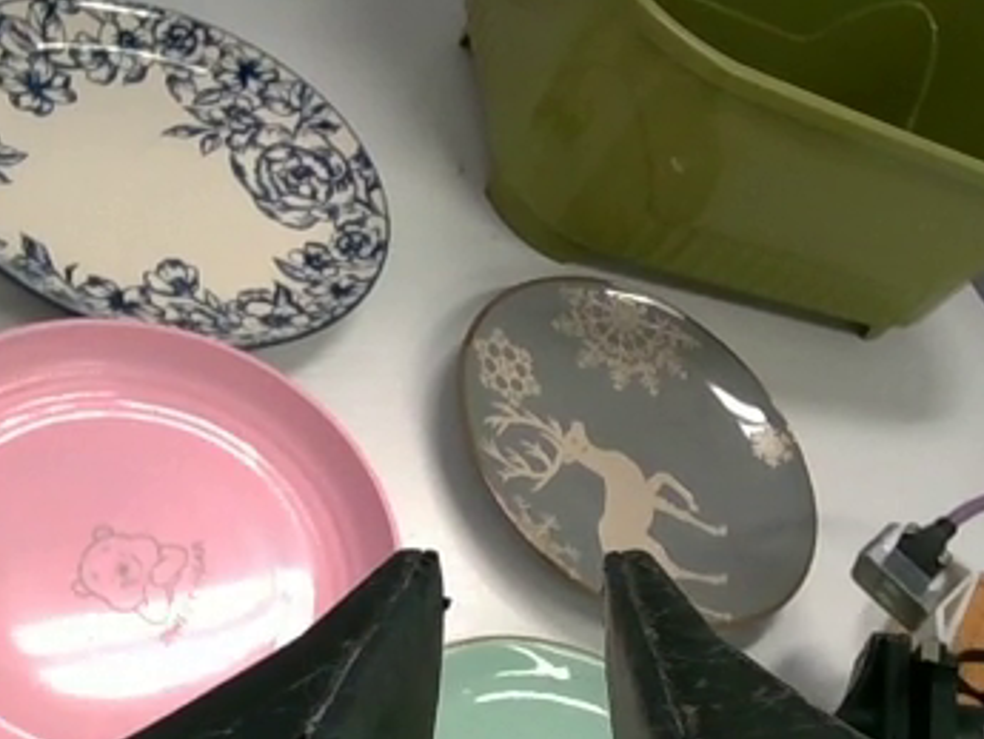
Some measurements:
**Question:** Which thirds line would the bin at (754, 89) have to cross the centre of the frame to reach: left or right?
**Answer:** Left

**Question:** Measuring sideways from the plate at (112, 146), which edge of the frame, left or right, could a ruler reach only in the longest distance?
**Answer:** Right

